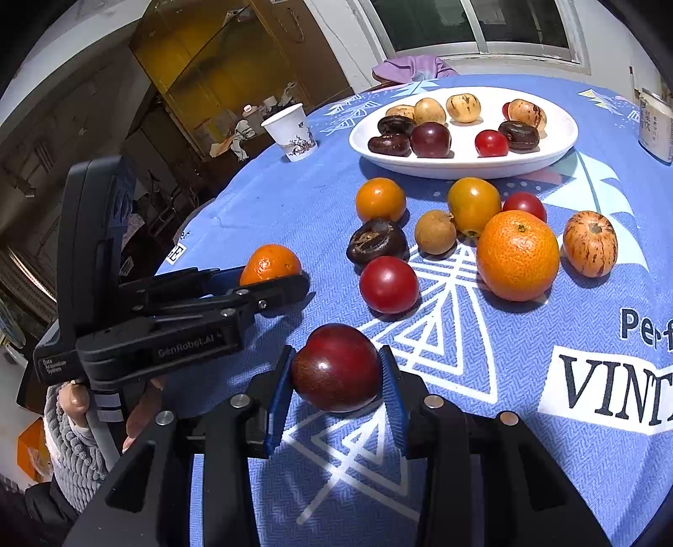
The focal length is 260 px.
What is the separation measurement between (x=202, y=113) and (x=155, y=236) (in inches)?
70.04

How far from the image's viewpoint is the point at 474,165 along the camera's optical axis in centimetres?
14.5

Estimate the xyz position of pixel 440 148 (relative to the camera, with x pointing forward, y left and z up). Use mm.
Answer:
(187, -88, 119)

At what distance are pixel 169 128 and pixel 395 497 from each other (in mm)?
4328

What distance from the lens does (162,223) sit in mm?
2649

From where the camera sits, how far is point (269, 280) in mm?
152

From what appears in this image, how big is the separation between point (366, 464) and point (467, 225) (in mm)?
142

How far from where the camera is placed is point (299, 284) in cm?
16.3

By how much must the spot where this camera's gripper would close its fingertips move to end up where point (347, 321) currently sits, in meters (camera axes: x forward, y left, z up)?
(0.027, -0.005, 0.016)

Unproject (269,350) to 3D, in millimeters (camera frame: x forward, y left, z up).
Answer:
(166, 46, -42)

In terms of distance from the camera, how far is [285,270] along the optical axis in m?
0.165

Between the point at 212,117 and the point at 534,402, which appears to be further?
the point at 212,117

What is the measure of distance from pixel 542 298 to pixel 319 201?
0.726 ft

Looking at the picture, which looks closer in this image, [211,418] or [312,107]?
[211,418]

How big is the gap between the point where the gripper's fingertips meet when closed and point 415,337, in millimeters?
42

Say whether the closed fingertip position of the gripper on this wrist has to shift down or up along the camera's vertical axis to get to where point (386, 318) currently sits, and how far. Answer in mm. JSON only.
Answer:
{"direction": "up", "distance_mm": 19}

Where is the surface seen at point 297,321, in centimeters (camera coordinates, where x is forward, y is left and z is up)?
(17.2, 2.7, -2.3)

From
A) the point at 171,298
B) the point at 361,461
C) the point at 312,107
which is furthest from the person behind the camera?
the point at 312,107

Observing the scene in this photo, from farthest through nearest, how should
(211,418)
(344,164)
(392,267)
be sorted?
(344,164) → (392,267) → (211,418)

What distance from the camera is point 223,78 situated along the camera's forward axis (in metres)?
1.297

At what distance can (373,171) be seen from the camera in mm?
257

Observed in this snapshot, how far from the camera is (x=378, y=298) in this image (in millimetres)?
133

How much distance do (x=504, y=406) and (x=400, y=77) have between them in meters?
1.254

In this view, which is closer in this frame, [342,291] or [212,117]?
[342,291]

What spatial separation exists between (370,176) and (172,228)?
3.277m

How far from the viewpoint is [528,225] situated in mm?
95

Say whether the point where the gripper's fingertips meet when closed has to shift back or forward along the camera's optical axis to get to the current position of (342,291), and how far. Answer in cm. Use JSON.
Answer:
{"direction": "forward", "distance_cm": 4.4}
